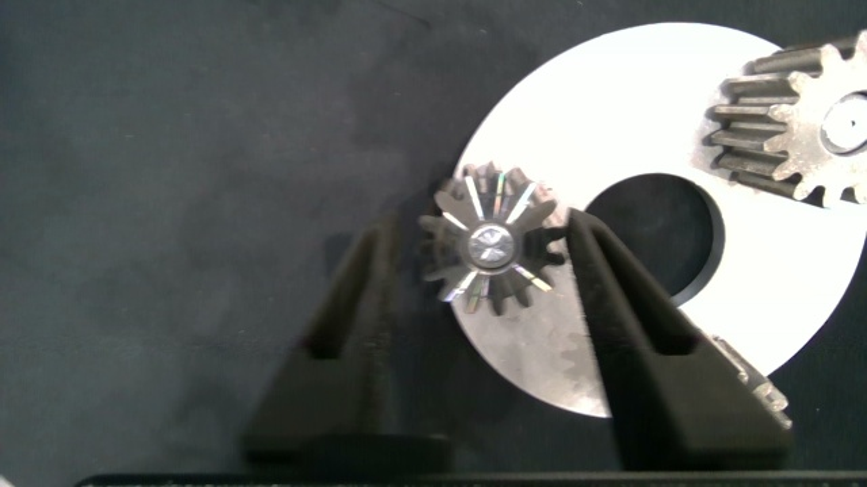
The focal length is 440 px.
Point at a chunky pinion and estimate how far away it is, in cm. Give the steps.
Position in the image: (799, 122)
Edges: (785, 50), (785, 195)
Apparent size = 195 - 50 = 145 px
Actual size ≈ 3.7 cm
Distance from the camera = focal length * actual size / apparent size = 440 * 3.7 / 145 = 11.2 cm
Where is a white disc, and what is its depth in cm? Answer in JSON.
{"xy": [637, 122], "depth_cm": 13.6}
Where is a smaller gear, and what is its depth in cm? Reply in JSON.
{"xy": [489, 244], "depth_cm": 12.8}
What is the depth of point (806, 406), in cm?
16.8
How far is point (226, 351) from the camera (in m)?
0.182
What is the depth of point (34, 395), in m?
0.196
